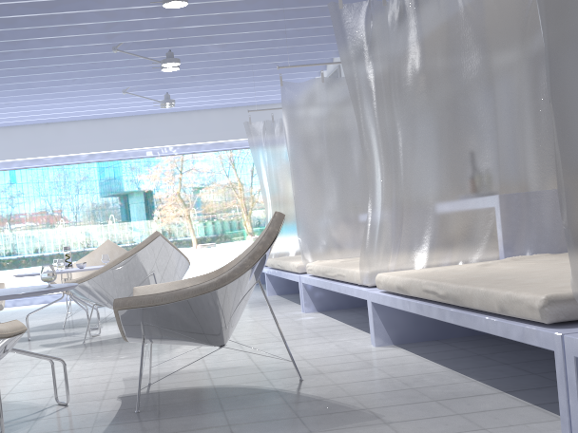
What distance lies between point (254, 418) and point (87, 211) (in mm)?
10595

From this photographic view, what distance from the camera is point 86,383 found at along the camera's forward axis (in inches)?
165

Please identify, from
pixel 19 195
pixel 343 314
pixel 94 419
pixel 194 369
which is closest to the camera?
pixel 94 419

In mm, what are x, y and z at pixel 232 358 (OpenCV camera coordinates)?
(-310, 780, 4584)

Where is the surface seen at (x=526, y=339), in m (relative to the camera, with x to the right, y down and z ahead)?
(0.73, 0.38, 2.64)

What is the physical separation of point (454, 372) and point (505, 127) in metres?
1.69

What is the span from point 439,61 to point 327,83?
2.24m

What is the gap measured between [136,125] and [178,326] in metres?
8.54

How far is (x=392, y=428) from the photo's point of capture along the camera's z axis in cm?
270

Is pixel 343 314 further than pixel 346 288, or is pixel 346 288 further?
pixel 343 314

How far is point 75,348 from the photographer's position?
5.78 m

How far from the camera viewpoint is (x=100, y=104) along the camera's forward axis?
10424mm

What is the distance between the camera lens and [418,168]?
4.66 metres

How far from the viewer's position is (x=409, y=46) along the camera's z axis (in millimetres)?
4648

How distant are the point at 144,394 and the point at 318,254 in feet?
10.5

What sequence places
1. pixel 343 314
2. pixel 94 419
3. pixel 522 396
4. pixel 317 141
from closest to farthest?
pixel 522 396 → pixel 94 419 → pixel 343 314 → pixel 317 141

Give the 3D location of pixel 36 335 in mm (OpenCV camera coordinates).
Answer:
(-2123, 1002, 6946)

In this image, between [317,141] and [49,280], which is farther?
[317,141]

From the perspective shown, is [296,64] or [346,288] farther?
[296,64]

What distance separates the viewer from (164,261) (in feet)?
19.3

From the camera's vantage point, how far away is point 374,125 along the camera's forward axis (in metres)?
4.59

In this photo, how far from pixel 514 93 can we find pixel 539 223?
0.73 metres

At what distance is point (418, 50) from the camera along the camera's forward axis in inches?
182
